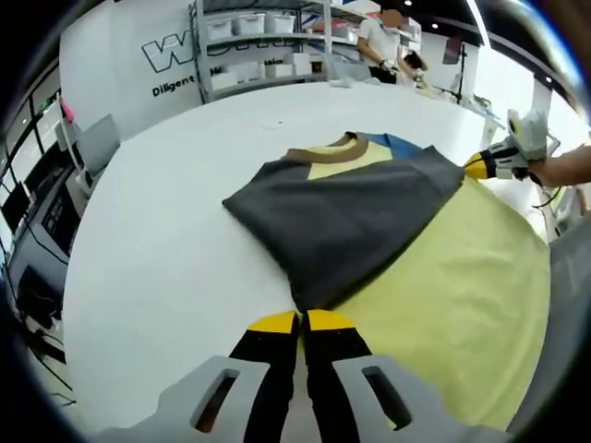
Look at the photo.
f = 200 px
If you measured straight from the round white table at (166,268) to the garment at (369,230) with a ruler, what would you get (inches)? 7.3
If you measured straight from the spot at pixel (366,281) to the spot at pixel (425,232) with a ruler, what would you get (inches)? 3.4
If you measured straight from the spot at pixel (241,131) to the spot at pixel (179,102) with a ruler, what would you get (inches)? 87.1
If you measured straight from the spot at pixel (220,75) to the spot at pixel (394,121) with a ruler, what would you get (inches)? 73.2
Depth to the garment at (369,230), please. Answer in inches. 6.1
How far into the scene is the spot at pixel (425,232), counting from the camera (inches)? 6.4
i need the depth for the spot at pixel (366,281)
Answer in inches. 5.3
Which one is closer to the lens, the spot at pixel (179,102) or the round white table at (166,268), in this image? round white table at (166,268)
